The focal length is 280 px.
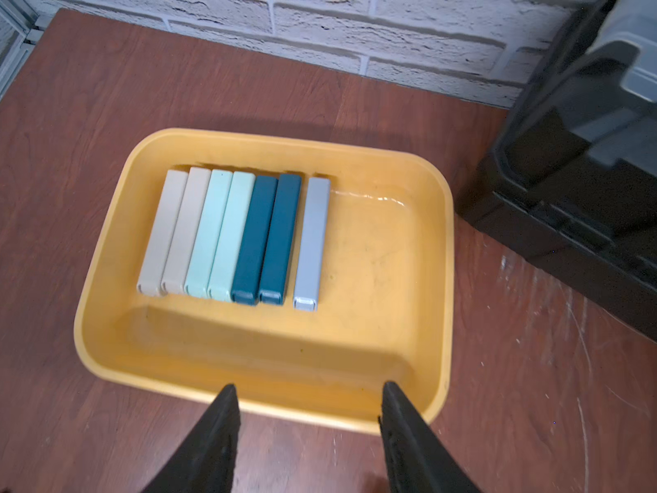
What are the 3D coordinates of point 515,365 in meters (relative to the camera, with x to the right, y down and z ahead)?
(0.206, 0.122, 0.318)

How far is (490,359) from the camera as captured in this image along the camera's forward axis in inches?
12.58

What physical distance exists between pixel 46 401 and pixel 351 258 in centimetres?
37.9

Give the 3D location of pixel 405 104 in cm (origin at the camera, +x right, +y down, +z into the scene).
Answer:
(10.7, -18.8, 39.7)

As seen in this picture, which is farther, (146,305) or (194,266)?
(146,305)

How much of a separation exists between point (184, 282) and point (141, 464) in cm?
18.6

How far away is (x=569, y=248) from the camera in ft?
0.876

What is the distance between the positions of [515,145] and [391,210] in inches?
5.73

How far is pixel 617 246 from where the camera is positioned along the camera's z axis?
23.0cm

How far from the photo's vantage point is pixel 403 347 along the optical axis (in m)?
0.320

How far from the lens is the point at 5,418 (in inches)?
11.42

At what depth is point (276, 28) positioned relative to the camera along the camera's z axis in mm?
389

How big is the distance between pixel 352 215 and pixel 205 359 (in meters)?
0.236

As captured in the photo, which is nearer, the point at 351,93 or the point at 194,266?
the point at 194,266

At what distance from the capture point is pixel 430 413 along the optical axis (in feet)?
0.787

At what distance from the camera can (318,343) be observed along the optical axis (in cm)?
31.9
